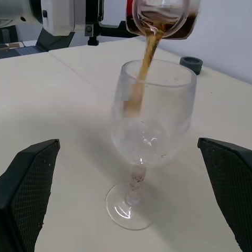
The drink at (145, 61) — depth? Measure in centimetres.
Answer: 18.7 centimetres
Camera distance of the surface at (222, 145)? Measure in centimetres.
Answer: 8.9 centimetres
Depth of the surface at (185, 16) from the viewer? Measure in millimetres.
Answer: 174 millimetres
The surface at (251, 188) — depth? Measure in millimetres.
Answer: 70 millimetres
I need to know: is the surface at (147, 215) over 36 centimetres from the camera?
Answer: no
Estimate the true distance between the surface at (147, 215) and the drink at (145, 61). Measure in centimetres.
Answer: 18.7 centimetres
